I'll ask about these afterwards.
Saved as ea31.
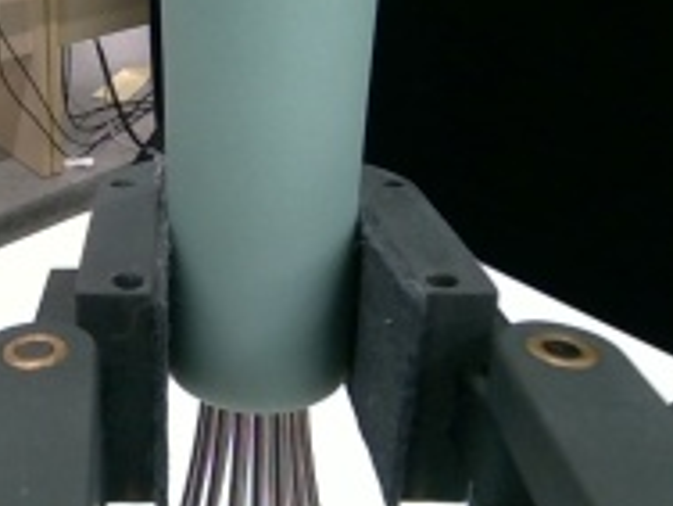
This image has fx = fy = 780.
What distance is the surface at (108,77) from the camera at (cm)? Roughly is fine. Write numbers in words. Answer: two hundred centimetres
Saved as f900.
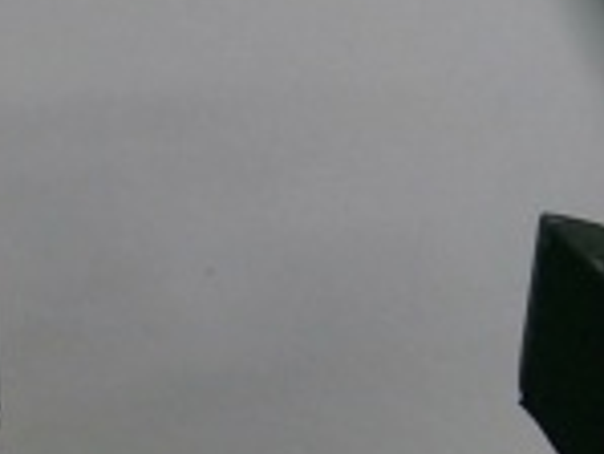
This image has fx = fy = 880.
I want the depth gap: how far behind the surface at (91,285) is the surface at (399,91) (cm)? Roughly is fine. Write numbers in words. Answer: five centimetres
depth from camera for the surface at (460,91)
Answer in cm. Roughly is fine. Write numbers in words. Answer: twenty-one centimetres
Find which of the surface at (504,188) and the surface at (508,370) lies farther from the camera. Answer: the surface at (504,188)
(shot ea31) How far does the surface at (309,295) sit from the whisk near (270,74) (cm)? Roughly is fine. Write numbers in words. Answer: three centimetres
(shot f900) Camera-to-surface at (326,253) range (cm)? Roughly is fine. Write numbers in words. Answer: seventeen centimetres
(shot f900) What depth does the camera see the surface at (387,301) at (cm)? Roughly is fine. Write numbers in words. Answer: seventeen centimetres
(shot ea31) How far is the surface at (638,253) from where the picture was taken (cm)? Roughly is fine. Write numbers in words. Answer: ninety-five centimetres
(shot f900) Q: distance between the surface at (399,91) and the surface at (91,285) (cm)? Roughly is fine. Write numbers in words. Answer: nine centimetres
